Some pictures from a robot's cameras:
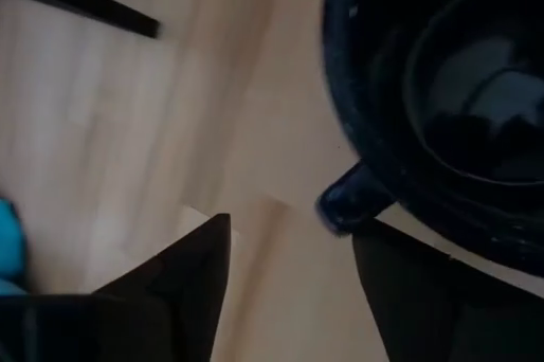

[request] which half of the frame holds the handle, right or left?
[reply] right
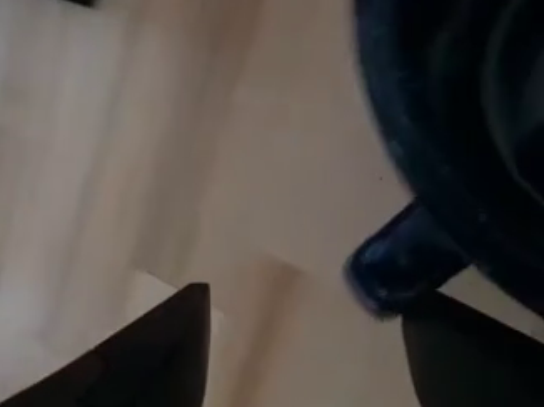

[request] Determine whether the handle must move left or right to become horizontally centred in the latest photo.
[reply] left
